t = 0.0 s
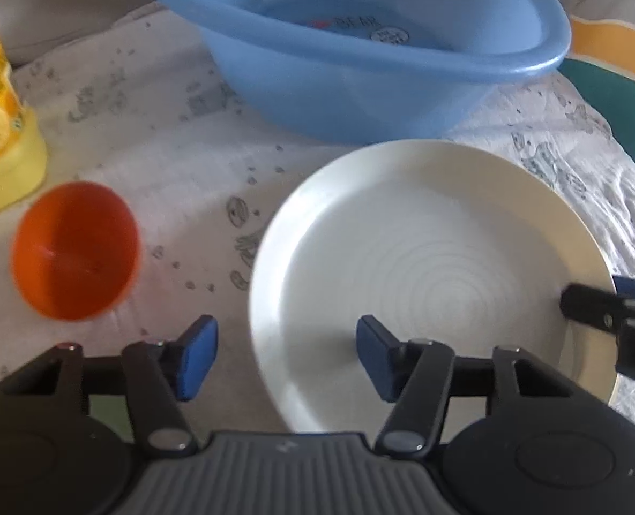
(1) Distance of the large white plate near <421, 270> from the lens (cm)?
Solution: 19.2
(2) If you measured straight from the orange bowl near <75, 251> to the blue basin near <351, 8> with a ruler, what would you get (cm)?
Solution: 30.5
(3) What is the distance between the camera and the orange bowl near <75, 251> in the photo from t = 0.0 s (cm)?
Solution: 17.3
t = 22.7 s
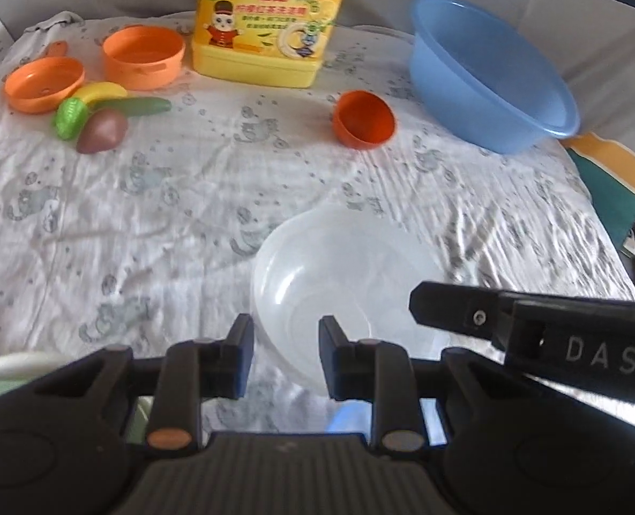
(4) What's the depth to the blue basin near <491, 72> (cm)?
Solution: 55.5
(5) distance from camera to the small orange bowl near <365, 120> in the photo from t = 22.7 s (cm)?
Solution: 39.7
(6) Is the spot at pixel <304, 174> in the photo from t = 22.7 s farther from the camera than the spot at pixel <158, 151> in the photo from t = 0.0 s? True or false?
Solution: True.
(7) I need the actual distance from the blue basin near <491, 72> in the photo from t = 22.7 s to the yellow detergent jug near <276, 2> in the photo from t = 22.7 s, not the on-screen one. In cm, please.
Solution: 39.7
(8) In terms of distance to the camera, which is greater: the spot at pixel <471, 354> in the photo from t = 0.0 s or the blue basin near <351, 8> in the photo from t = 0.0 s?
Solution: blue basin near <351, 8> in the photo from t = 0.0 s
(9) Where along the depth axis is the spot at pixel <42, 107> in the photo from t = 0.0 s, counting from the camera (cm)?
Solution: 22.5
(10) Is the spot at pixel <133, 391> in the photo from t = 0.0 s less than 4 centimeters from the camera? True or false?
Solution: False.
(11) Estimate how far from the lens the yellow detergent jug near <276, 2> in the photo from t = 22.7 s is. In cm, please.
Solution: 33.3
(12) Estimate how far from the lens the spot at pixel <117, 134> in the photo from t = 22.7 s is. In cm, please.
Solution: 31.2
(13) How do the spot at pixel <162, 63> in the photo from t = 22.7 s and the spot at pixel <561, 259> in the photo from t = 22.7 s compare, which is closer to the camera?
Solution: spot at pixel <162, 63> in the photo from t = 22.7 s
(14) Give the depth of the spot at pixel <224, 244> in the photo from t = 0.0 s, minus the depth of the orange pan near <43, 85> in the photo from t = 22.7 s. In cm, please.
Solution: -12.5
